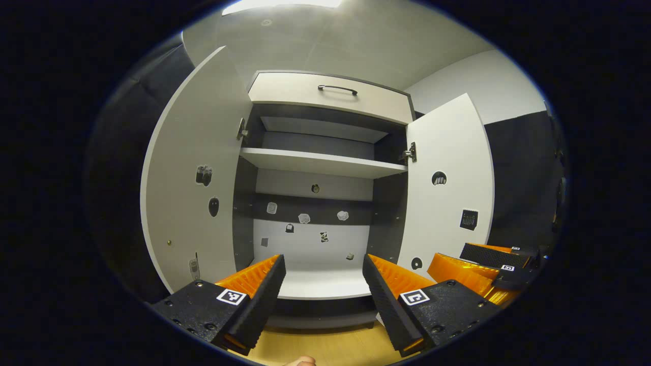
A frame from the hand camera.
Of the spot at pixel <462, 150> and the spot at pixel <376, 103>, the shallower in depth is the spot at pixel <462, 150>.
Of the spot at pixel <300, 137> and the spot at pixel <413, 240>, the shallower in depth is the spot at pixel <413, 240>.
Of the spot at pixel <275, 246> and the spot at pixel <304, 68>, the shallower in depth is the spot at pixel <275, 246>.
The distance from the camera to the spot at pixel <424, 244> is 0.308 m.
